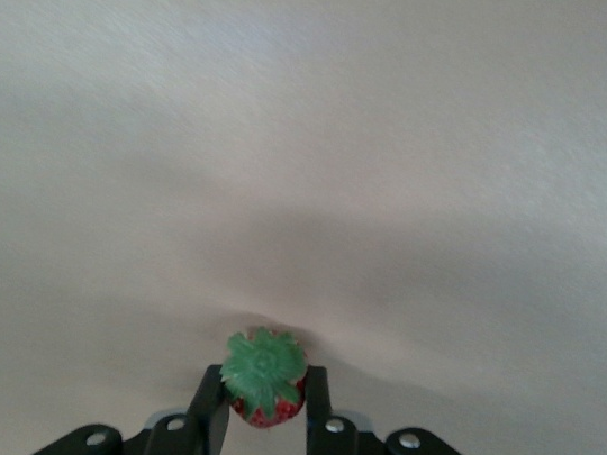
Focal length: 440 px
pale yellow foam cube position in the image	Pale yellow foam cube not found
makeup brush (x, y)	Not in the image
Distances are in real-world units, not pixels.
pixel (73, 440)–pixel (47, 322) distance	8 centimeters
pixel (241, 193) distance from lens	16 centimeters
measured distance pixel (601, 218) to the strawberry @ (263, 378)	13 centimeters
